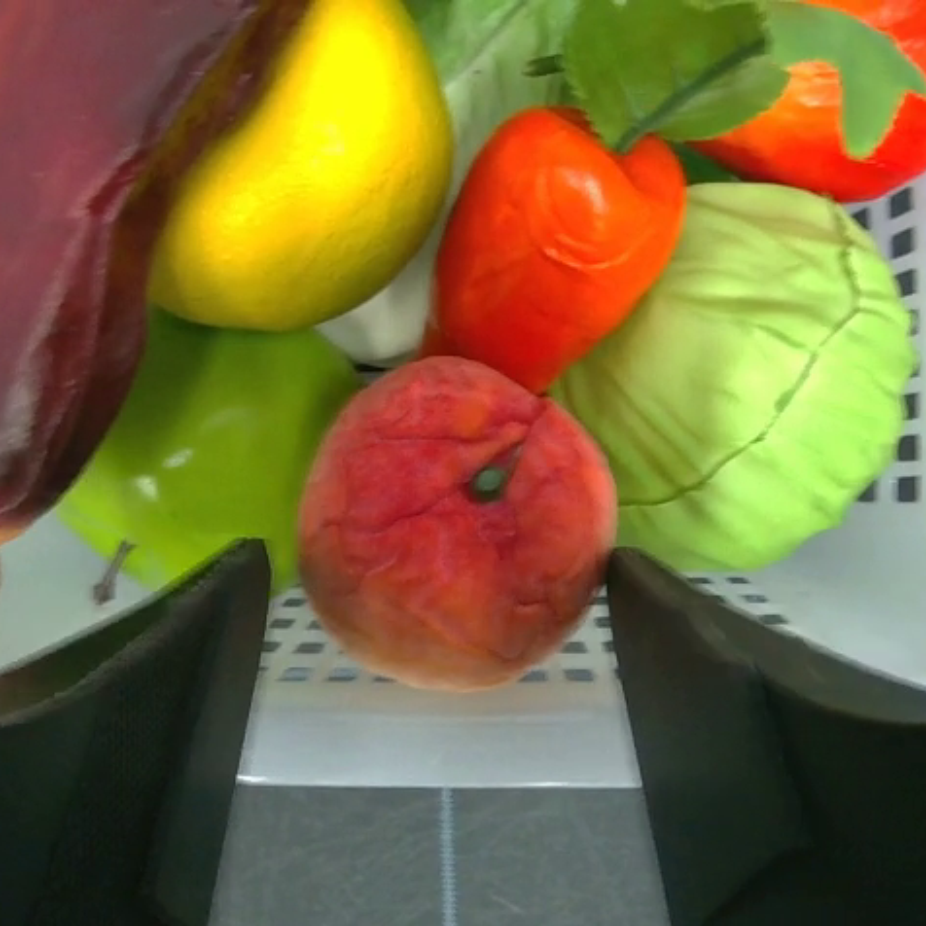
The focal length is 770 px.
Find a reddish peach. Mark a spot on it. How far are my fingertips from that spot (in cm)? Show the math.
Where the fingertips would meet: pixel (437, 564), depth ≈ 14.9 cm
Reddish peach: pixel (456, 524), depth ≈ 13.0 cm
Ahead = object depth − fingertip depth = 13.0 − 14.9 = -1.9 cm
Right of the fingertips ≈ 0.4 cm
Down from the fingertips ≈ -0.9 cm
Distance = √(ahead² + right² + down²) = √((-1.9)² + 0.4² + (-0.9)²) = 2.1 cm
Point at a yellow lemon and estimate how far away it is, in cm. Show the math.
Pixel: (310, 166)
Edge pixels: (219, 326), (422, 45)
Size in the image = √((422 − 219)² + (326 − 45)²) = 347 px
Physical size ≈ 6.2 cm
Distance = focal length × physical size / size in the image = 770 × 6.2 / 347 = 13.8 cm
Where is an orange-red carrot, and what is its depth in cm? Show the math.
Pixel: (549, 236)
Edge pixels: (452, 215), (653, 285)
Size in the image = √((653 − 452)² + (285 − 215)²) = 213 px
Physical size ≈ 4.1 cm
Distance = focal length × physical size / size in the image = 770 × 4.1 / 213 = 14.8 cm
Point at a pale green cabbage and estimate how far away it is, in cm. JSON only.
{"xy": [747, 370], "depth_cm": 15.3}
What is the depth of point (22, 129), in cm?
10.6
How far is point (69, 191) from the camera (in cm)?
10.5
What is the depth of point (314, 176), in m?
0.126
